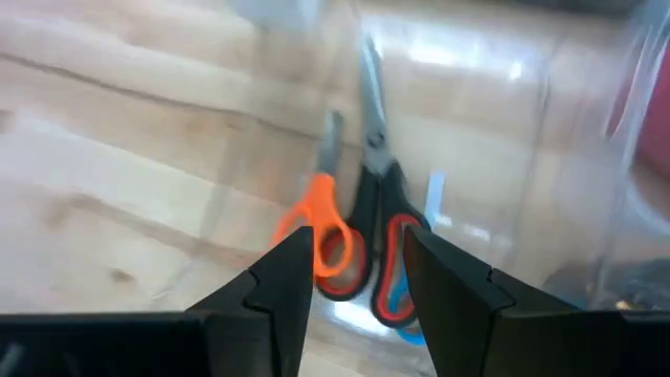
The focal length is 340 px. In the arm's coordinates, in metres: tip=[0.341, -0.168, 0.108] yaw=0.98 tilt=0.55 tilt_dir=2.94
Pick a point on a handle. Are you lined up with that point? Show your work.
Handle: pixel (401, 215)
Spot straight below the gripper: (391, 241)
Gap right in the picture ~ 0.007 m
Gap up in the picture ~ 0.017 m
Picture right, in the arm's axes = (cos(yaw), sin(yaw)) = (cos(0.98), sin(0.98)) = (0.557, 0.830)
Picture up, in the arm's axes = (-sin(yaw), cos(yaw)) = (-0.830, 0.557)
Move = gap right * picture right + gap up * picture up = 0.007 * (0.557, 0.830) + 0.017 * (-0.830, 0.557) = (-0.010, 0.015) m
Target = tip + move = (0.341, -0.168) + (-0.010, 0.015) = (0.331, -0.153) m
Length of the move = sqrt((-0.010)**2 + 0.015**2) = 0.018 m
Lined up (within 0.02 m)? 0.018 < 0.02, so yes
